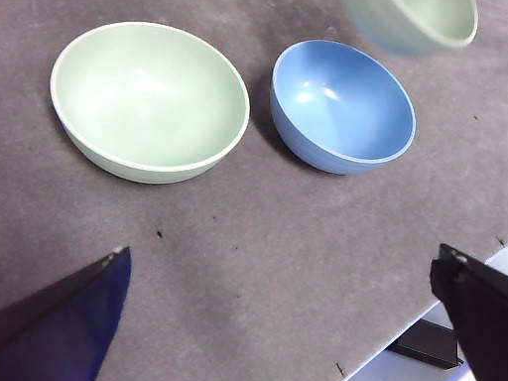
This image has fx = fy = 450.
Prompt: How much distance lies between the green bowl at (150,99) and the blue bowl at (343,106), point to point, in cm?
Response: I'd say 18.8cm.

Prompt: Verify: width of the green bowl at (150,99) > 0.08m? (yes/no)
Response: Yes.

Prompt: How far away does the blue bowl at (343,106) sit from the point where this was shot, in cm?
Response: It's 45.2cm away.

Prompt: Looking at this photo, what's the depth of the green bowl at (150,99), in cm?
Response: Maybe 37.7cm.

